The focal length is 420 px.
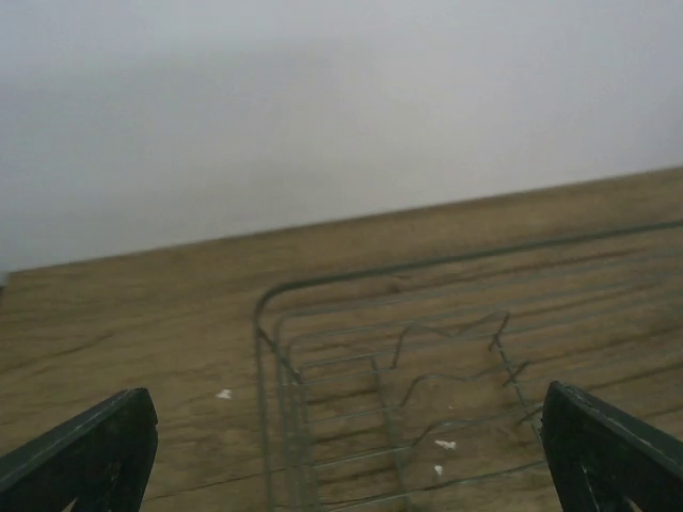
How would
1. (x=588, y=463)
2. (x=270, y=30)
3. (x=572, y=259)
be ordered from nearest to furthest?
(x=588, y=463) → (x=270, y=30) → (x=572, y=259)

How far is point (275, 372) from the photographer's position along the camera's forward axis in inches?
14.17

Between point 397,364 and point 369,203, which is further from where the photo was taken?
point 369,203

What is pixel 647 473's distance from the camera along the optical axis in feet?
0.20

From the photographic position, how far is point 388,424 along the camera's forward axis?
0.34 meters

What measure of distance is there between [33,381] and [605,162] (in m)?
0.60

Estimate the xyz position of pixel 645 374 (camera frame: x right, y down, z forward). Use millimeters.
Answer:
(257, 99, 355)

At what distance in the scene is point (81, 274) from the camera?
0.41m

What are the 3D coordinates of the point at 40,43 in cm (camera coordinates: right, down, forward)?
(-18.5, -13.1, 25.0)

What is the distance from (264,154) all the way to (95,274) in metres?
0.21

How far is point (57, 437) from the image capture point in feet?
0.22

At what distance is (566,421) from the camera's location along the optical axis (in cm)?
8.4

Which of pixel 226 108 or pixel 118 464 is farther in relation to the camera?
pixel 226 108

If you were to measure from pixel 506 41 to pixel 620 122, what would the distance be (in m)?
0.18

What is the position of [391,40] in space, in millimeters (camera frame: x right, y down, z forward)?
(32, -155, 294)

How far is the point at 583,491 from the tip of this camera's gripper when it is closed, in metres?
0.05

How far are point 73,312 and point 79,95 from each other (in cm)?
20.9

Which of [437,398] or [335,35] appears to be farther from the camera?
[437,398]

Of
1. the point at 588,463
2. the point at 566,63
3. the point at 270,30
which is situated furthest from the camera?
the point at 566,63

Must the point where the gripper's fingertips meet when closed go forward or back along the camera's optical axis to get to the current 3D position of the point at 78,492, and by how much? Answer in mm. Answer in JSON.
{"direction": "back", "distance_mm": 26}

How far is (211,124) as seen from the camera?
32.2 cm

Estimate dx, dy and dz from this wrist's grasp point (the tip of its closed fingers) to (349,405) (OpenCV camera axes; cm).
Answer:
(0.2, 8.6, 24.8)

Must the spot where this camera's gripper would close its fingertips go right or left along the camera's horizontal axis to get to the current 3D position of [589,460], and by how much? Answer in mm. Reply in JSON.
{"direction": "right", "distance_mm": 45}

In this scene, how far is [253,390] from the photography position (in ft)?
1.15

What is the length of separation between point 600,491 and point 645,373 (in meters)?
0.35

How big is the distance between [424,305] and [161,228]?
26.5cm

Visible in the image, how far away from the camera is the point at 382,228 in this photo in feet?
1.45
